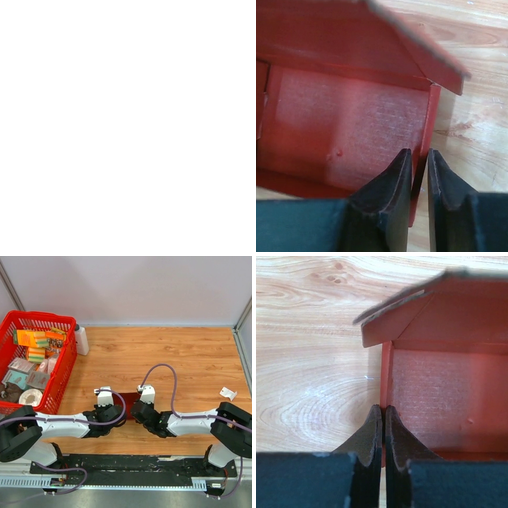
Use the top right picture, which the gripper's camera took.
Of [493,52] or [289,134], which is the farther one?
[289,134]

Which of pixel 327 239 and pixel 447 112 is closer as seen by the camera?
pixel 327 239

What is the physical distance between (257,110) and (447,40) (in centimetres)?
14.0

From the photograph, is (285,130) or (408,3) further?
(285,130)

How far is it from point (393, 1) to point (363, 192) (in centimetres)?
13.6

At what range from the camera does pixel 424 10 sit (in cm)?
16.4

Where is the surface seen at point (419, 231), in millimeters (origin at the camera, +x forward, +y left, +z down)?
(161, -25, 69)

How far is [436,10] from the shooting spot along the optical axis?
0.161 m

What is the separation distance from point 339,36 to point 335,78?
86 mm

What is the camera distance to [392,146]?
165mm

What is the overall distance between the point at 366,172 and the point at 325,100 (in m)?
0.056

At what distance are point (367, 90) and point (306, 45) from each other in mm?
57

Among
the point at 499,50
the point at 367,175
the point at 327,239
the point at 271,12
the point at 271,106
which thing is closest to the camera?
the point at 327,239

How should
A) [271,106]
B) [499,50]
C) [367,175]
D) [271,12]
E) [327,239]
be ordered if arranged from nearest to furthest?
[327,239] → [271,12] → [499,50] → [367,175] → [271,106]

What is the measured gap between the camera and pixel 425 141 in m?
0.138

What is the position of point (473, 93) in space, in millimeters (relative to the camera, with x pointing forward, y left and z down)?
(153, -58, -21)

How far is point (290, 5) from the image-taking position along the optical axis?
0.231ft

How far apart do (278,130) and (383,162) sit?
8.0 cm

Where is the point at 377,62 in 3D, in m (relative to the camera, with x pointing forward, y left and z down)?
(0.123, 0.001, -0.031)

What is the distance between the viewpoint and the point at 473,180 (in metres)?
0.152

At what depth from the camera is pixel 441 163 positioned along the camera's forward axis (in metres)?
0.116

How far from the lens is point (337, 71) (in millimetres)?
167

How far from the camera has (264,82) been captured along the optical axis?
0.621 feet
